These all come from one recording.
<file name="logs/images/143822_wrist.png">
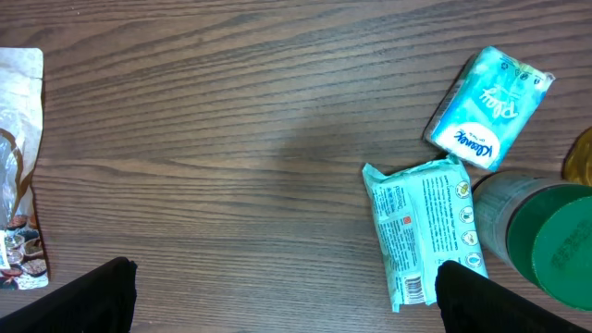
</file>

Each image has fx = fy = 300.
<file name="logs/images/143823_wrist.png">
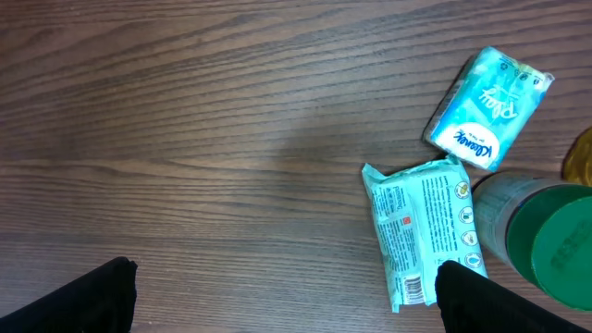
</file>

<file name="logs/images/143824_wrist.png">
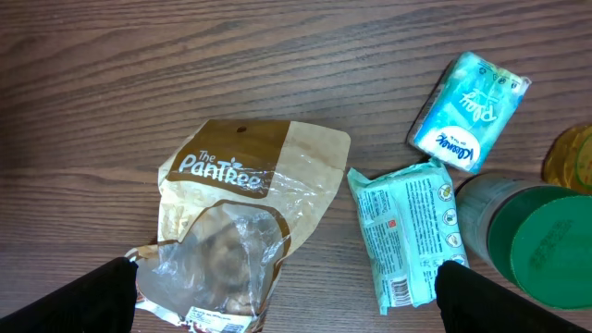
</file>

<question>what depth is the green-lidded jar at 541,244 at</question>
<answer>~163 mm</answer>
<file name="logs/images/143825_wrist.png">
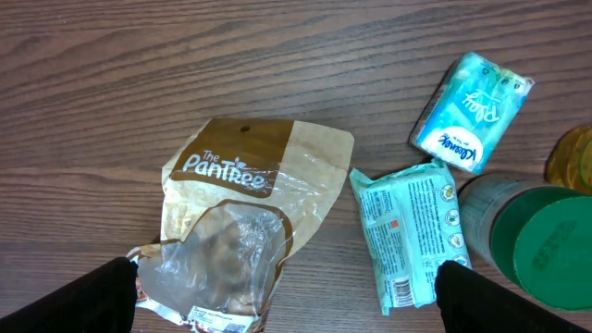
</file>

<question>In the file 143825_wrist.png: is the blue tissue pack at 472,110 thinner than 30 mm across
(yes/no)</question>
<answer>no</answer>
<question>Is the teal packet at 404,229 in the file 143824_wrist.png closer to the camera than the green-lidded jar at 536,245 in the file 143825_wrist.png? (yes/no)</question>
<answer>no</answer>
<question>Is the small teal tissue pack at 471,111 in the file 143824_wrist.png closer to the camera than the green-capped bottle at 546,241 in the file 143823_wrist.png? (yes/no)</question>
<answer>no</answer>
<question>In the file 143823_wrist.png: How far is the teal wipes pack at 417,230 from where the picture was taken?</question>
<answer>~225 mm</answer>
